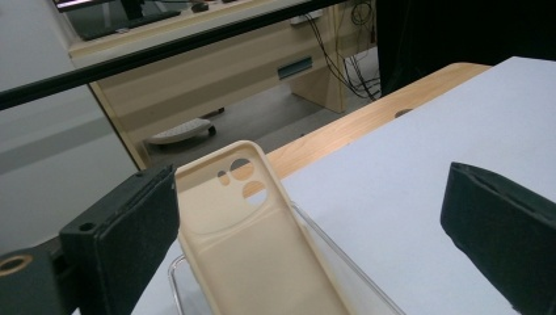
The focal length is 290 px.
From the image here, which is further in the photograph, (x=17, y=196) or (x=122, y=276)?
(x=17, y=196)

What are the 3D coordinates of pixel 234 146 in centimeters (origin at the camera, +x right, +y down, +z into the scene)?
(-3.4, -0.8, 21.9)

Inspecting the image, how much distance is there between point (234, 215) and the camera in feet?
0.684

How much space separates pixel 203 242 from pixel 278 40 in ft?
4.442

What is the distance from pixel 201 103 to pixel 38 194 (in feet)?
2.502

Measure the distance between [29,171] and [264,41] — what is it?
3.671 feet

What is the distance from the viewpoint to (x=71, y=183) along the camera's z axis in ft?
3.898

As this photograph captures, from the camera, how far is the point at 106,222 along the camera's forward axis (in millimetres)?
60

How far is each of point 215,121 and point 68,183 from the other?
1052 millimetres

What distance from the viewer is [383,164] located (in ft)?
1.140

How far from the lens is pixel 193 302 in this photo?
0.837ft

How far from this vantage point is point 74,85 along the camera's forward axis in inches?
31.78

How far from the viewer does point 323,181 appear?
344 millimetres

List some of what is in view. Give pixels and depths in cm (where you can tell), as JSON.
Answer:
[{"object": "cream plastic phone case", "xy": [262, 248], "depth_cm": 20.1}, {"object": "clear ribbed plastic tray", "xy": [341, 269]}]

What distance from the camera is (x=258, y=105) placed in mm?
2131

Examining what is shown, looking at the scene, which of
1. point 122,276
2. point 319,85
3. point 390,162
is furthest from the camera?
point 319,85

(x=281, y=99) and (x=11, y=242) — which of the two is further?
(x=281, y=99)

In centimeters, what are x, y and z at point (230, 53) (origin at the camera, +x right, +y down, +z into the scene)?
(-22.5, -48.1, 131.0)
